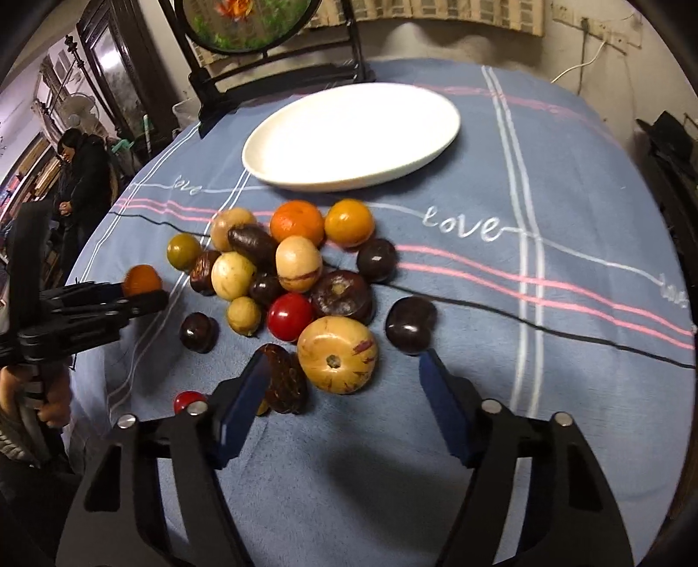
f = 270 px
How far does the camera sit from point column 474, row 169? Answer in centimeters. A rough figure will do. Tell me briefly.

Looking through the camera, point column 474, row 169 is about 22 cm away.

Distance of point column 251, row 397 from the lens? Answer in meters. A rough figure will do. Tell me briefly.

Along the camera's viewing axis, point column 251, row 397 is 0.09 m out.

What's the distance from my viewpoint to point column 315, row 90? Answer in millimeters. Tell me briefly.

The distance between the lens and point column 315, row 90 is 413 mm.

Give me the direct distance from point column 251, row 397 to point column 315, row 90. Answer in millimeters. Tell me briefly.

From point column 251, row 397 to point column 315, row 90 it is 525 mm.

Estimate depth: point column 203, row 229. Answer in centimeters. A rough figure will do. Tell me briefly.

In camera coordinates, point column 203, row 229 has a depth of 27 cm.

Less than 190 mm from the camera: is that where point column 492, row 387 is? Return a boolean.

True

